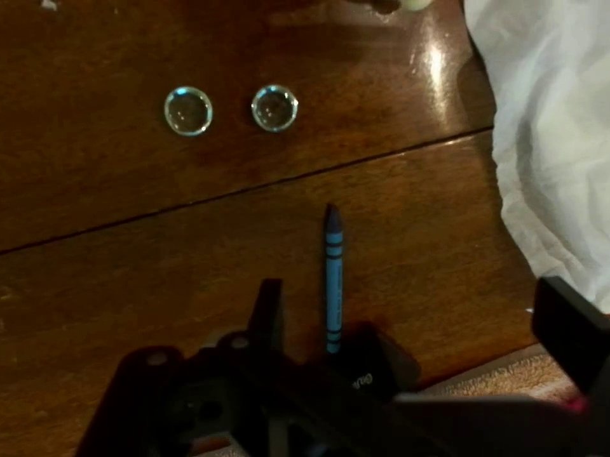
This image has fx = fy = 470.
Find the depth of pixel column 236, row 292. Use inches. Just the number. 8.9
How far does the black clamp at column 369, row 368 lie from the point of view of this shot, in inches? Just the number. 9.1
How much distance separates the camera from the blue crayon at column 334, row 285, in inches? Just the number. 8.8
